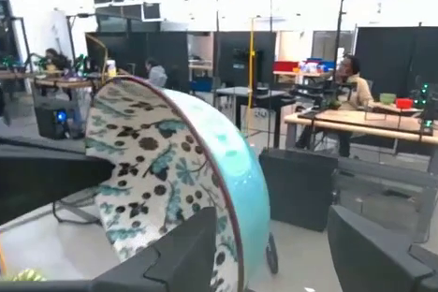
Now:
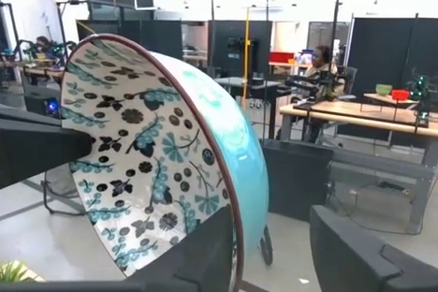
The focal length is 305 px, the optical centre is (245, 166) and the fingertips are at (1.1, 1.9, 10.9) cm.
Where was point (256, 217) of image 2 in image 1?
[258, 231]
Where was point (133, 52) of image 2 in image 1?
[149, 91]
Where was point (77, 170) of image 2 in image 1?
[98, 194]
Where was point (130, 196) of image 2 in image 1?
[146, 217]
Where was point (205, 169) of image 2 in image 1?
[214, 192]
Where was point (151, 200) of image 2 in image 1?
[165, 221]
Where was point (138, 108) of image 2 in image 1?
[153, 136]
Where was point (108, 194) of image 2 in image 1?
[125, 215]
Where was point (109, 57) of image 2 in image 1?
[128, 94]
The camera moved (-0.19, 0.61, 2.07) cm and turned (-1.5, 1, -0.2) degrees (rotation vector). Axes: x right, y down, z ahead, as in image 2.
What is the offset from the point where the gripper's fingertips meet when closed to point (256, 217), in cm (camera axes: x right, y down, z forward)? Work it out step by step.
Same point in image 1: (258, 231)
Lens distortion: small
Corrected for the turn = (258, 231) rotated by (1.5, -1, 0.2) degrees = (252, 223)
Parallax in y = 223 − 217 = 6 px, too small to triangulate
Depth ≈ 11.1 cm
Right of the camera = (x − centre x) × depth / focal length = (256 − 245) × 11.1 / 305 = 0.4 cm
Down from the camera = (y − centre y) × depth / focal length = (217 − 166) × 11.1 / 305 = 1.9 cm
Offset = (right, down, depth) − fingertips = (0.4, 1.9, 11.1) − (1.1, 1.9, 10.9) = (-0.7, 0.0, 0.2) cm
Between the fingers? yes
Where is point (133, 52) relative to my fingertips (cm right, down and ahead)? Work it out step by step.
Same point in image 1: (149, 91)
Lens distortion: small
Corrected for the turn = (149, 91) rotated by (1.5, -1, 0.2) degrees = (143, 82)
Parallax in y = 82 − 52 = 30 px
Pixels from centre = 82 − 166 = -84 px
Depth = (focal length × move down − pixels from centre × move ahead) / parallax = (305 × 0.61 − (-84) × 2.07) / 30 = (186.05 − (-173.88)) / 30 = 359.93 / 30 = 12.0 cm
Right of the camera = (x − centre x) × depth / focal length = (133 − 245) × 12.0 / 305 = -4.4 cm
Down from the camera = (y − centre y) × depth / focal length = (52 − 166) × 12.0 / 305 = -4.5 cm
Offset = (right, down, depth) − fingertips = (-4.4, -4.5, 12.0) − (1.1, 1.9, 10.9) = (-5.5, -6.4, 1.1) cm
Between the fingers? no
